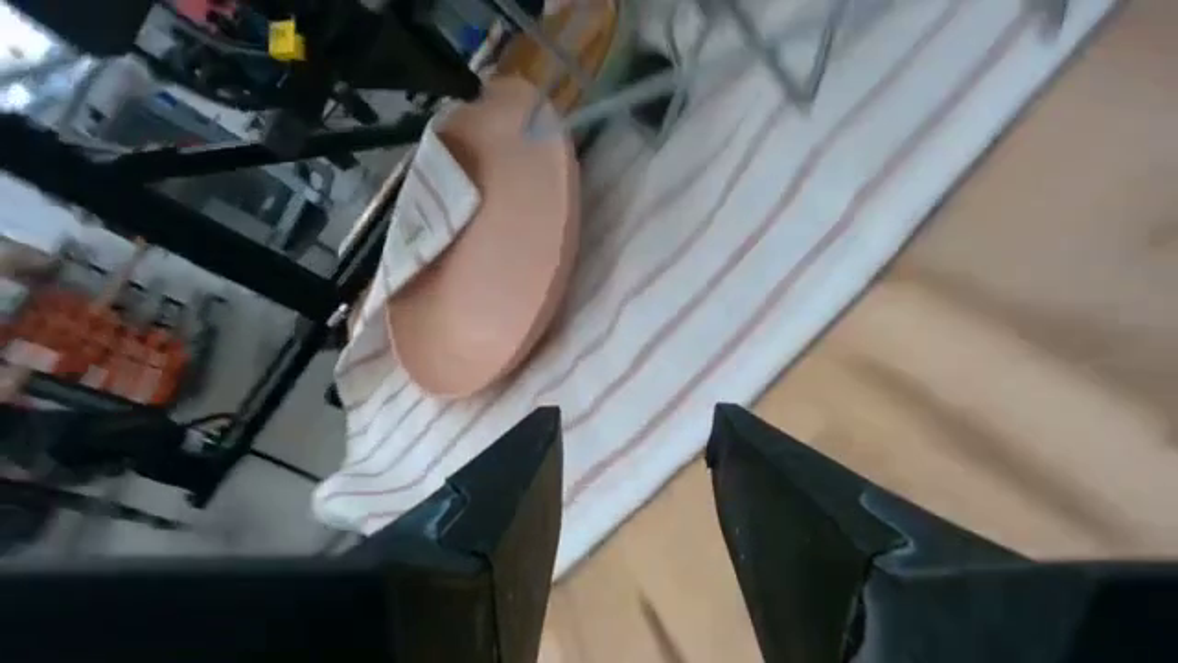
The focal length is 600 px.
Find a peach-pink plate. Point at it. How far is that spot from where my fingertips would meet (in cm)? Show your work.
Where the fingertips would meet: pixel (646, 428), depth ≈ 10.9 cm
Peach-pink plate: pixel (468, 314), depth ≈ 38.3 cm
Ahead = object depth - fingertip depth = 38.3 - 10.9 = 27.4 cm
Right of the fingertips ≈ -8.8 cm
Down from the fingertips ≈ -2.7 cm
Total distance = √(ahead² + right² + down²) = √(27.4² + (-8.8)² + (-2.7)²) = 28.9 cm
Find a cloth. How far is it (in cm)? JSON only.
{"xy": [750, 220], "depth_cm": 26.8}
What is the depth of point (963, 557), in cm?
5.5
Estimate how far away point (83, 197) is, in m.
0.463
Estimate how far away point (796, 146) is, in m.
0.267
